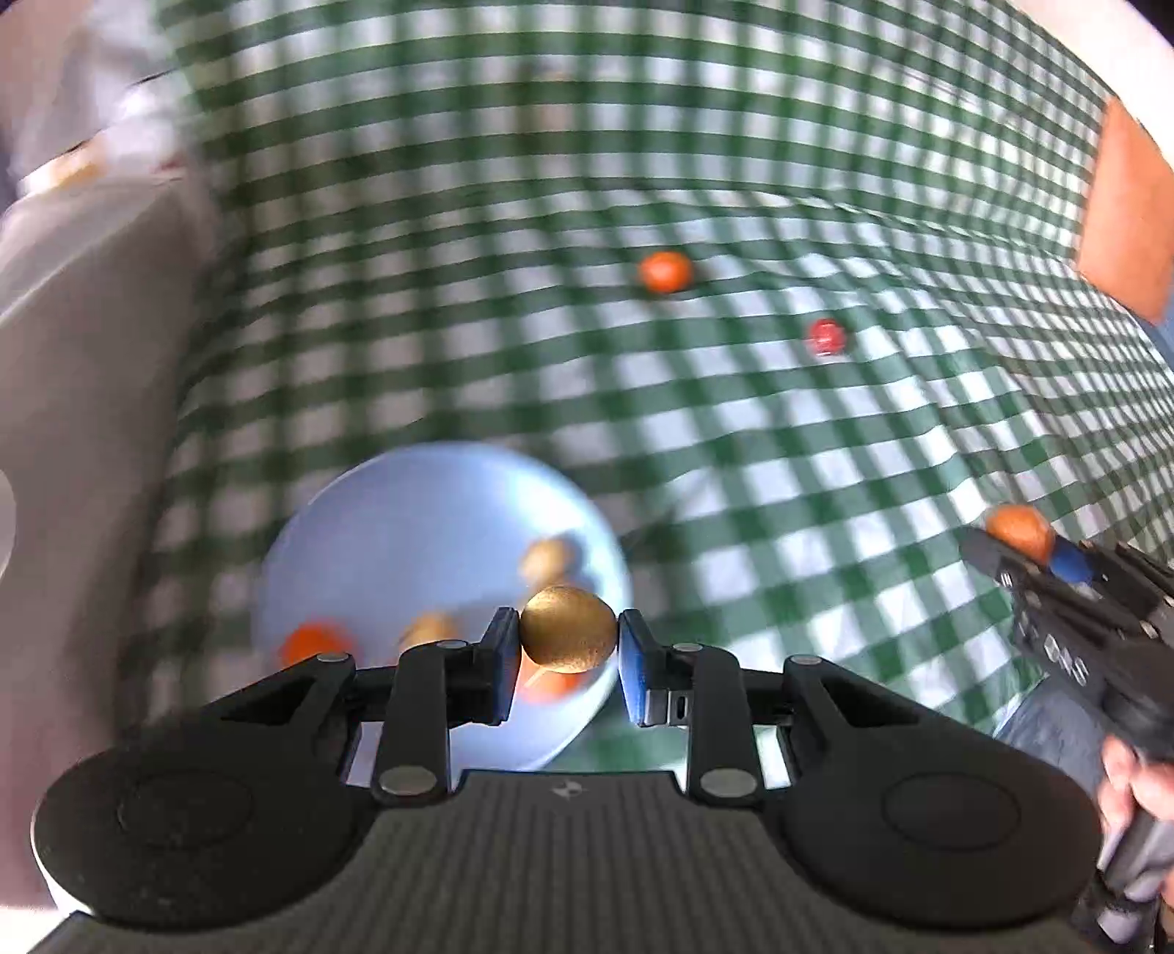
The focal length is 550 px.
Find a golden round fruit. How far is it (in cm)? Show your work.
Pixel: (569, 627)
Edge pixels: (554, 670), (581, 590)
Size in pixels = √((581 - 554)² + (670 - 590)²) = 84 px
Actual size ≈ 2.3 cm
Depth = focal length × actual size / size in pixels = 550 × 2.3 / 84 = 15.1 cm
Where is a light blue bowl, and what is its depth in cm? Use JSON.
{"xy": [425, 528], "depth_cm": 30.5}
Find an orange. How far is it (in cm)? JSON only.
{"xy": [666, 273], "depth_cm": 42.5}
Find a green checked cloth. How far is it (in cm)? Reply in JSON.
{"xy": [446, 190], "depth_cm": 48.1}
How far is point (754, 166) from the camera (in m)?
0.529
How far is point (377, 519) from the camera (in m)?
0.300
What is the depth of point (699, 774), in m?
0.061
